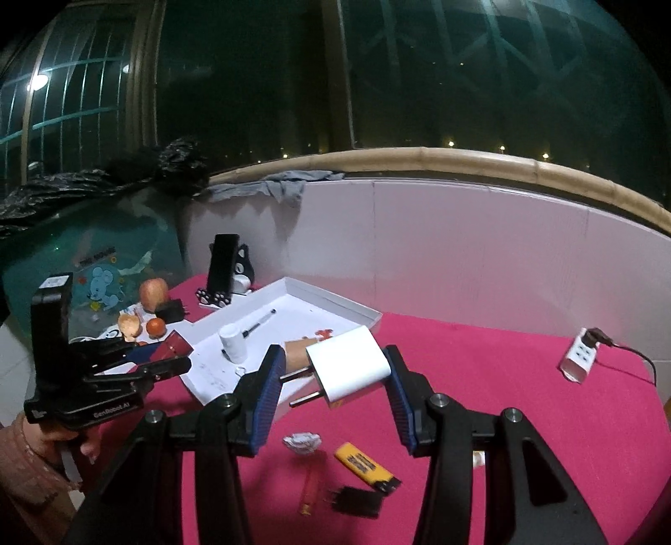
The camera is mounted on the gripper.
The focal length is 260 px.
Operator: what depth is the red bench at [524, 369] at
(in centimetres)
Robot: 30 centimetres.
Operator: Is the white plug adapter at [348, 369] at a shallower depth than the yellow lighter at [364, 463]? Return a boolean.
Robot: True
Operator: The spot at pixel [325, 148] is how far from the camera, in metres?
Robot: 0.58 metres.
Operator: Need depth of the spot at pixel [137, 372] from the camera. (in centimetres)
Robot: 16 centimetres.
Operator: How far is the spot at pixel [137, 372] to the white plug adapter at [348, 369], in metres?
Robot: 0.19 metres.
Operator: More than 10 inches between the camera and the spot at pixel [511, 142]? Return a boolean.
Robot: True
